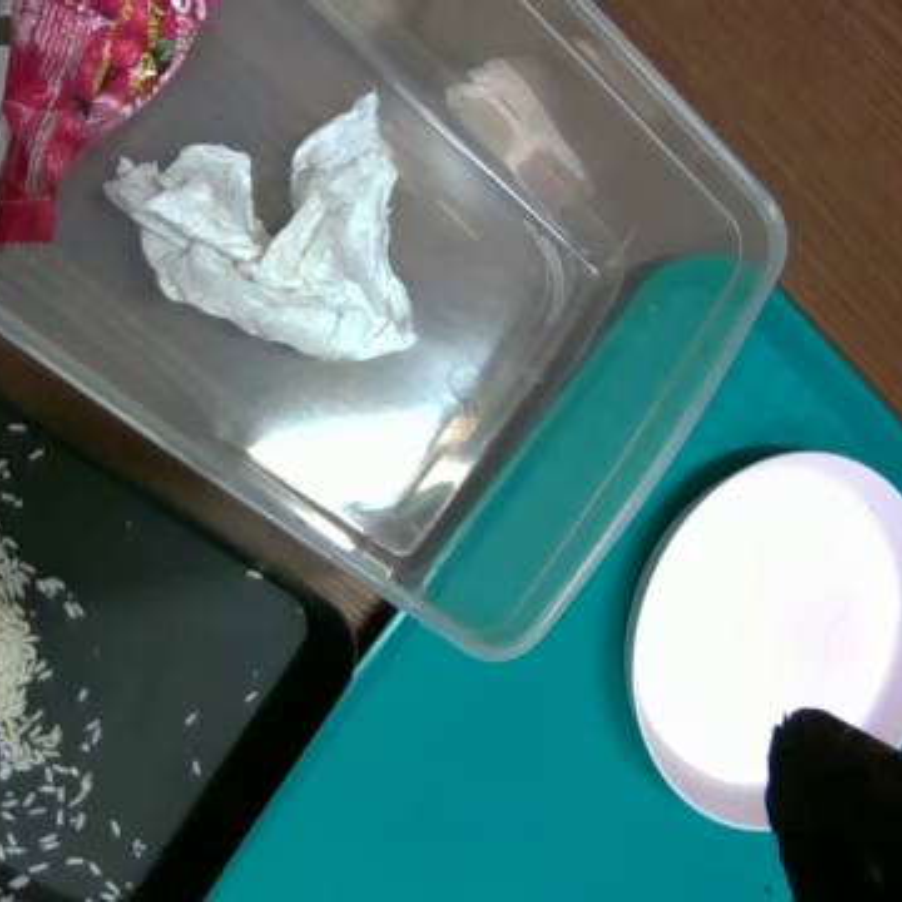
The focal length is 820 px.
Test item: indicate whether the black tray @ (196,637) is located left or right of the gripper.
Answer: left
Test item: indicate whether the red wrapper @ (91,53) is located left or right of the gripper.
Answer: left
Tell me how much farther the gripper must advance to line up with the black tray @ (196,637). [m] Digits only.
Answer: 0.191
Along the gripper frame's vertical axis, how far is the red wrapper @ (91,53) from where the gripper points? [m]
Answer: up by 0.073
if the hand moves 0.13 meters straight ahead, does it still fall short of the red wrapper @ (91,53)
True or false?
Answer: True
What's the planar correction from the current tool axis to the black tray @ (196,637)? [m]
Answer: left by 0.077, then down by 0.139
